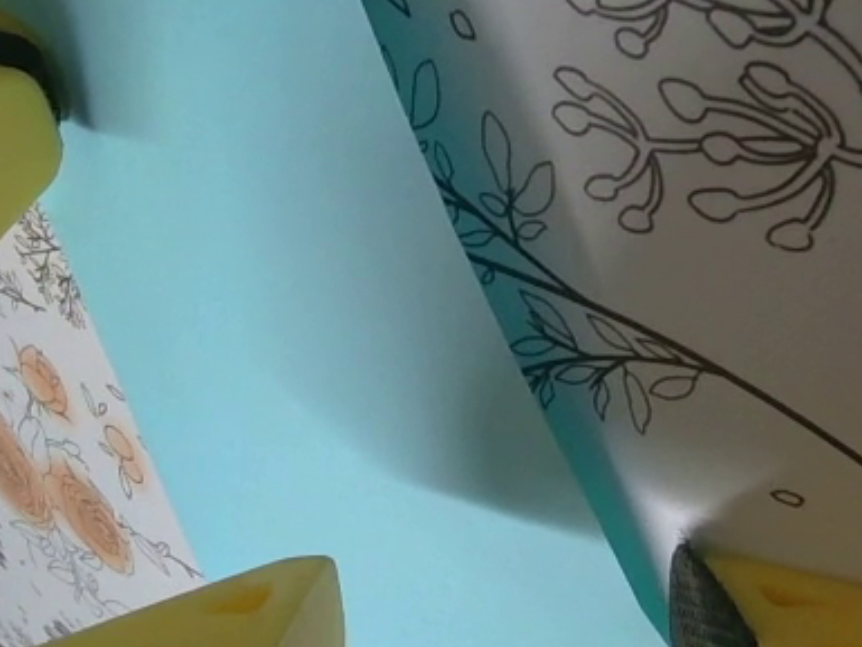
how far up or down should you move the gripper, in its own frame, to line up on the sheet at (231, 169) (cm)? up 3.5 cm
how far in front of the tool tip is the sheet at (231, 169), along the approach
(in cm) about 3.6 cm
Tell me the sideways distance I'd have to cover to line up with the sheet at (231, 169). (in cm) left 3.6 cm
